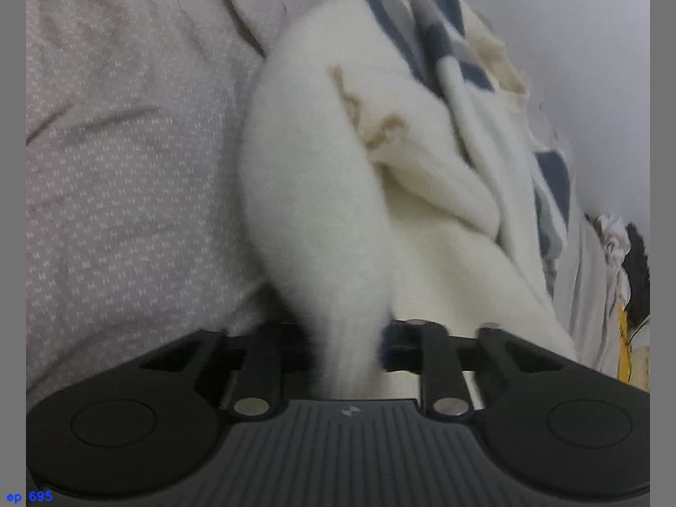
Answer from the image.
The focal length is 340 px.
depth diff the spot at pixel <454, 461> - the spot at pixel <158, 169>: -10 cm
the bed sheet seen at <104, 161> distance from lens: 13 cm
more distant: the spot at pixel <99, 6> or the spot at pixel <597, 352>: The spot at pixel <597, 352>
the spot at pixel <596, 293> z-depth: 59 cm
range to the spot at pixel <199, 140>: 17 cm
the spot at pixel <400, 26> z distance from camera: 26 cm
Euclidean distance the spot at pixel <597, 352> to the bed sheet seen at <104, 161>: 75 cm
